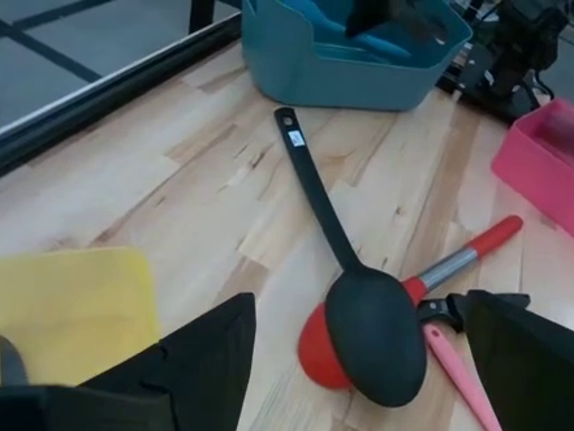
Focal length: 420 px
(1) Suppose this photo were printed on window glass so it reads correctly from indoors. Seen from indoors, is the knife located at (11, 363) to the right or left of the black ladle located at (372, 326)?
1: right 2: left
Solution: 2
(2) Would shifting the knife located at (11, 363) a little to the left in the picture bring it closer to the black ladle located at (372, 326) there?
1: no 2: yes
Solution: 1
